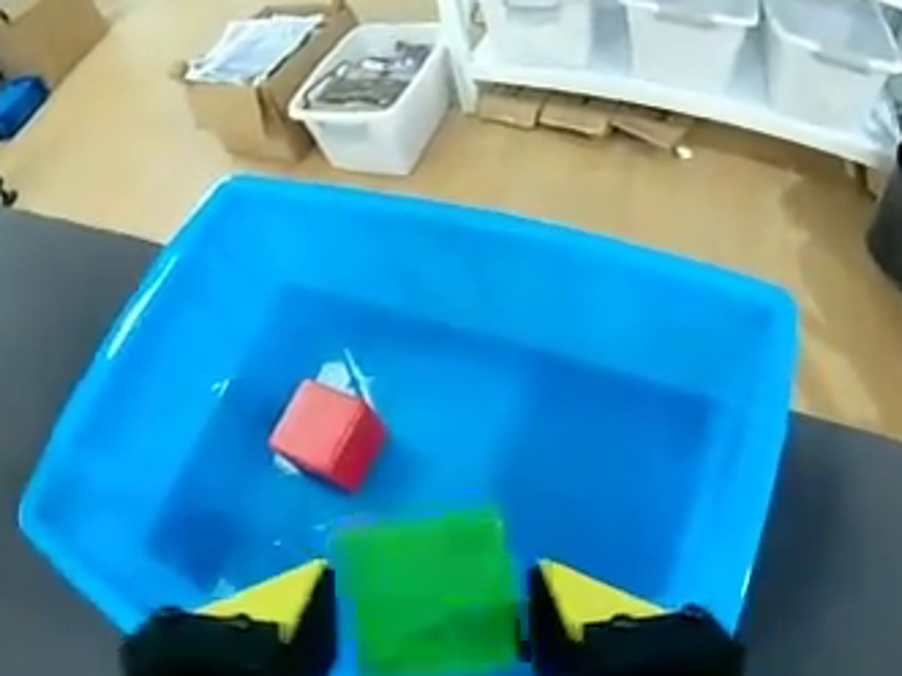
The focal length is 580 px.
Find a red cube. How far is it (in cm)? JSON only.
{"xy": [322, 432], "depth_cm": 19.9}
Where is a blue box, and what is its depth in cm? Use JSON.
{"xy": [753, 437], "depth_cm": 13.2}
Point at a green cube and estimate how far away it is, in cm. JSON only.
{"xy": [426, 587], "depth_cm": 9.7}
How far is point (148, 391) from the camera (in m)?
0.212
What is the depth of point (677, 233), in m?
1.124
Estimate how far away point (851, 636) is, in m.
0.156
